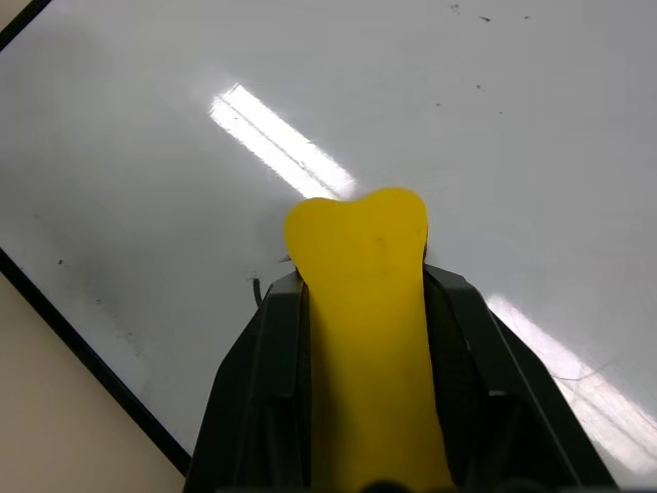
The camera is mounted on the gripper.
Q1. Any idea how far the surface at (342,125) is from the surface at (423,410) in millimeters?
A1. 82 millimetres

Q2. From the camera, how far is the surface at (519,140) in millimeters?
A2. 117 millimetres

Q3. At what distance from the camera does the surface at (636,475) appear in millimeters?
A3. 99 millimetres

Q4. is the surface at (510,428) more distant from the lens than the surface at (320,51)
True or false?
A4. false

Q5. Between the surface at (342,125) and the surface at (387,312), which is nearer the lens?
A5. the surface at (387,312)

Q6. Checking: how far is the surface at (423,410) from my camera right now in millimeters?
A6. 79 millimetres

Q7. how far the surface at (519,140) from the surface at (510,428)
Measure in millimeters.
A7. 85 millimetres

